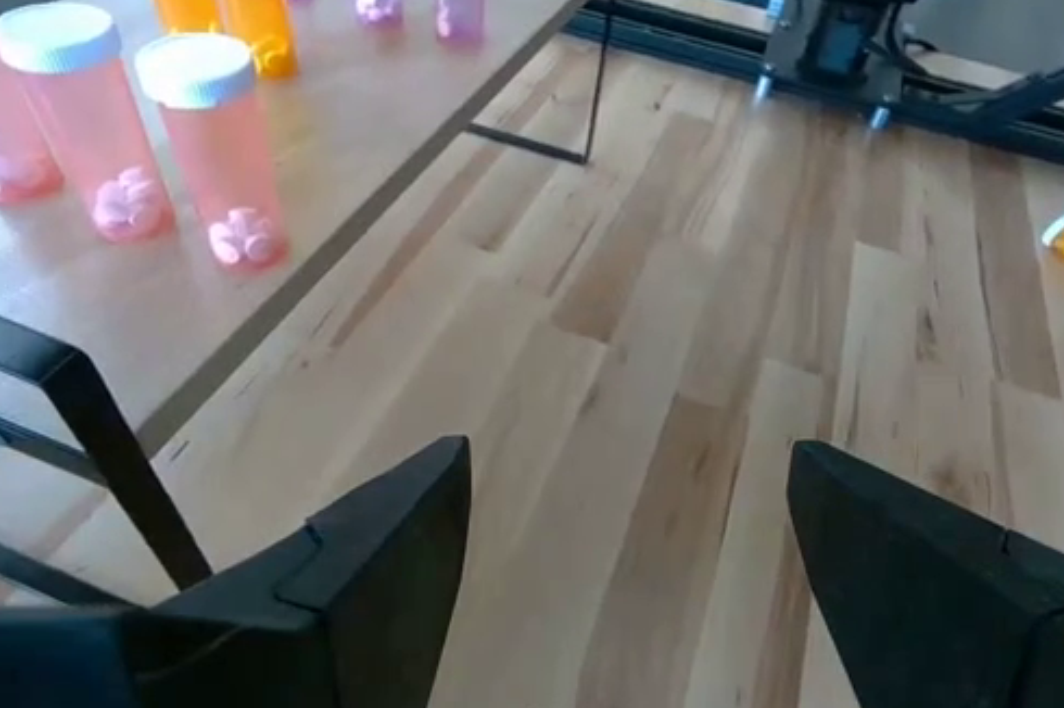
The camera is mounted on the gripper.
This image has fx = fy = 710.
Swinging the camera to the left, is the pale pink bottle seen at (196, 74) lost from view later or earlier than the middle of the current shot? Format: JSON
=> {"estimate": "later"}
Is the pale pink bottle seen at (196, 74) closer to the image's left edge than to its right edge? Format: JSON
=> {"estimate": "yes"}
